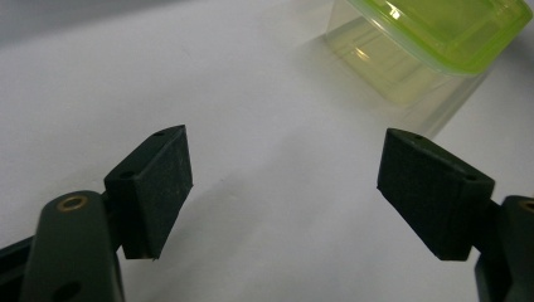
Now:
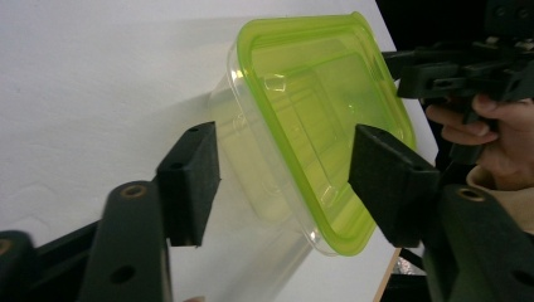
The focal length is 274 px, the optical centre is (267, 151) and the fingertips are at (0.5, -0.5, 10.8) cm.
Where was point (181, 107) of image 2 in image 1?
[302, 48]
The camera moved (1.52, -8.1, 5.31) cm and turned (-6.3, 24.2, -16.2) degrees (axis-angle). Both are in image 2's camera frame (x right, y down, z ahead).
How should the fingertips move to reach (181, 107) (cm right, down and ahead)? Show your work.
Same point in image 1: (302, 48)
Lens distortion: small
With the camera's turn undone = (302, 48) rotated by (6.3, -24.2, 16.2) degrees = (219, 8)
Shift in y = 8 - 107 = -99 px
Pixels from centre = 8 - 151 = -143 px
Depth = (focal length × move down - pixels from centre × move ahead) / shift = (274 × (-8.1) - (-143) × 5.31) / (-99) = (-2219.4 - (-759.33)) / (-99) = -1460.07 / (-99) = 14.7 cm
Right of the camera = (x - centre x) × depth / focal length = (181 - 267) × 14.7 / 274 = -4.6 cm
Down from the camera = (y - centre y) × depth / focal length = (107 - 151) × 14.7 / 274 = -2.4 cm
Offset = (right, down, depth) - fingertips = (-4.6, -2.4, 14.7) - (0.5, -0.5, 10.8) = (-5.1, -1.9, 3.9) cm
Between the fingers? no
